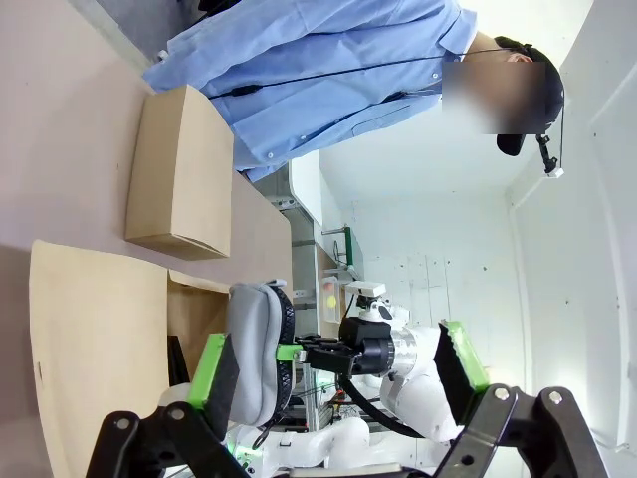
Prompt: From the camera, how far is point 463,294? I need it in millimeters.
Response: 3346 mm

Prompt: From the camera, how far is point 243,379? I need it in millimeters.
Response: 468 mm

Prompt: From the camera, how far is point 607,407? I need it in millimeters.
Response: 1736 mm

